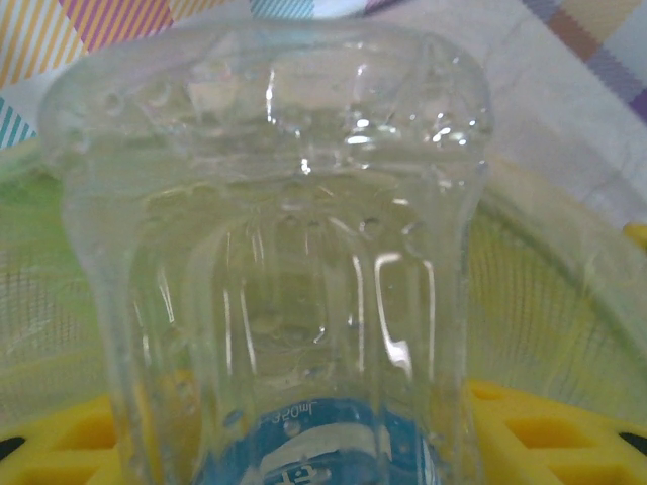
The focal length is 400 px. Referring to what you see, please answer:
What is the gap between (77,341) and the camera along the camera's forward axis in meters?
0.19

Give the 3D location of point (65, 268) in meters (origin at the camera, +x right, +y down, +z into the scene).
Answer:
(-0.098, 0.010, 0.153)

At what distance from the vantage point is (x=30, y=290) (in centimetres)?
14.8

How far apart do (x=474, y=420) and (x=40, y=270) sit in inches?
5.97

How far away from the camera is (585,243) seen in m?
0.12

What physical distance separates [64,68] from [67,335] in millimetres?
312

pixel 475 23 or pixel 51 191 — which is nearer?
pixel 51 191

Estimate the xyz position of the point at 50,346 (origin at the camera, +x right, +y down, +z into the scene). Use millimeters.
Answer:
(-120, 46, 177)

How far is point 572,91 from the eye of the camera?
513 mm

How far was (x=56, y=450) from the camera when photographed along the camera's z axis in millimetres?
60

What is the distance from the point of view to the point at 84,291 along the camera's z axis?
0.17 metres

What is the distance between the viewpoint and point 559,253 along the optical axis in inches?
4.66

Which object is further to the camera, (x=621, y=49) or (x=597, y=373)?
(x=621, y=49)

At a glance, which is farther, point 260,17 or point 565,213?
point 260,17

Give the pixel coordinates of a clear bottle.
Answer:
(273, 253)

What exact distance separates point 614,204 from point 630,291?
0.44 meters

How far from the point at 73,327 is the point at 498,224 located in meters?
0.19

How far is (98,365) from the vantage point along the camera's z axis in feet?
0.70
